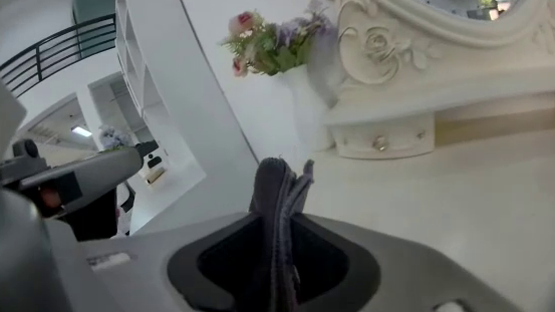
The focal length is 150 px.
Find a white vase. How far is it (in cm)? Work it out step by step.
Pixel: (311, 108)
Endpoints: (294, 112), (325, 104)
Size in the image = √((325 - 294)² + (112 - 104)²) = 32 px
Physical size ≈ 7.3 cm
Depth = focal length × physical size / size in the image = 150 × 7.3 / 32 = 34.2 cm
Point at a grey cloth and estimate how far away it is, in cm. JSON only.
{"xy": [280, 193], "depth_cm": 10.3}
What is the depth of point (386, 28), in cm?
21.2
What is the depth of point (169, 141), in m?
1.03
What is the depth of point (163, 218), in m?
0.42
